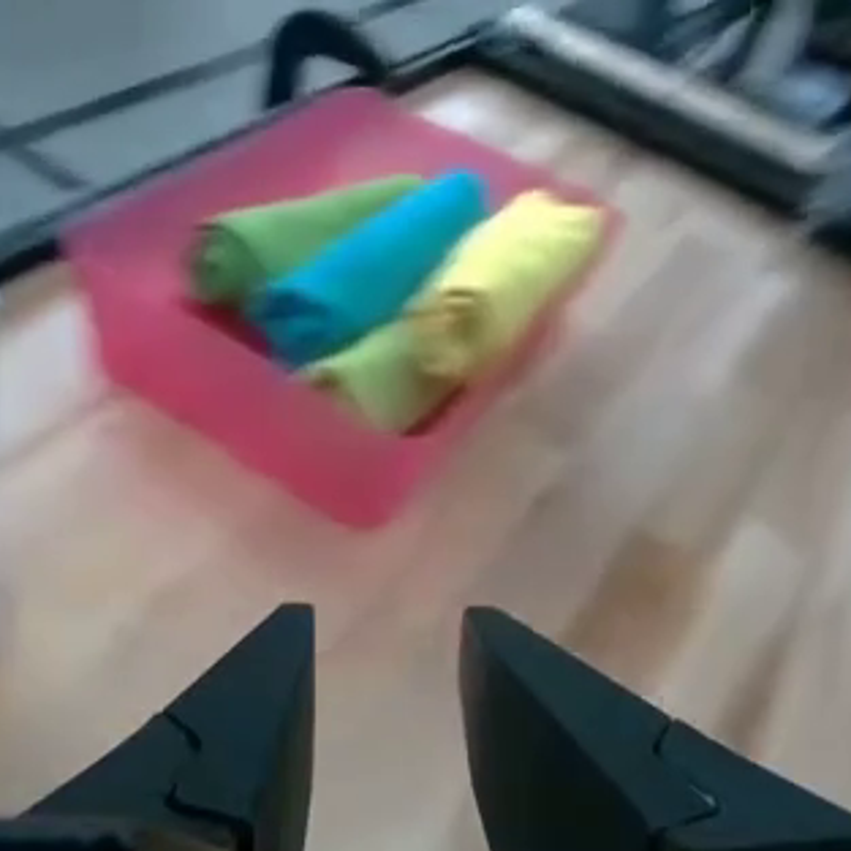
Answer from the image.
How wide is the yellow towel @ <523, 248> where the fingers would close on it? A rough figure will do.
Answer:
47 millimeters.
